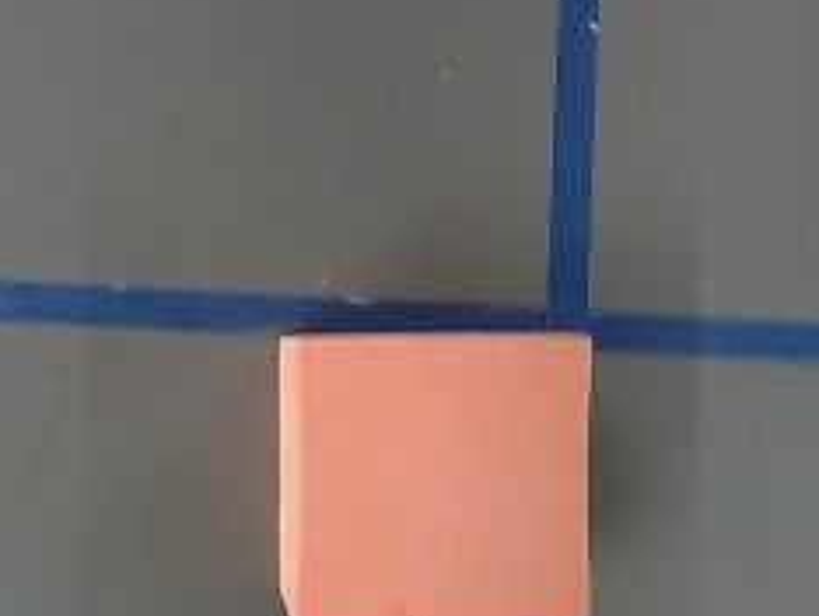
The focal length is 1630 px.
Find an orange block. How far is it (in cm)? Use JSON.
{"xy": [432, 449], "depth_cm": 32.7}
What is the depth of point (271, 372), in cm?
38.6
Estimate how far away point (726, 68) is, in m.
0.39
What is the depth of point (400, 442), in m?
0.33
